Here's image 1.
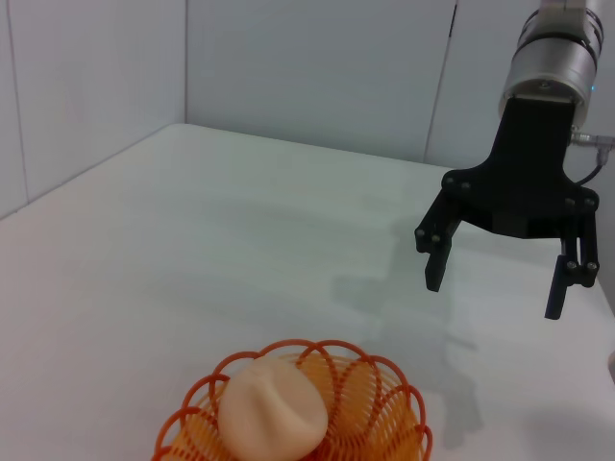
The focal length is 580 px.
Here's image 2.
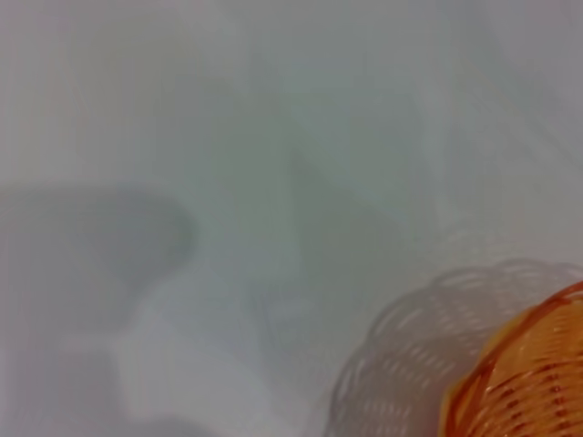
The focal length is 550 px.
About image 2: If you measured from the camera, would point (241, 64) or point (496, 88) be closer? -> point (241, 64)
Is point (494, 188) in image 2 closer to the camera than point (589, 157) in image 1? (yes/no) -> yes
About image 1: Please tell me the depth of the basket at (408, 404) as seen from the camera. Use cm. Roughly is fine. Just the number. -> 33
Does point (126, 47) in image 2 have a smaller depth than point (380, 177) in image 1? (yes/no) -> yes
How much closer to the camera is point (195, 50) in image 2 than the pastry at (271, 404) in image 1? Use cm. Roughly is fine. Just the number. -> 9
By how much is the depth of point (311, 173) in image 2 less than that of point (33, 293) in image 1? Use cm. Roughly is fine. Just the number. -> 25
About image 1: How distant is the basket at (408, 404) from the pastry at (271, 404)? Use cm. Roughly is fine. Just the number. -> 8
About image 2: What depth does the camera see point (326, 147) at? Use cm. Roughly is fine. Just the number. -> 23
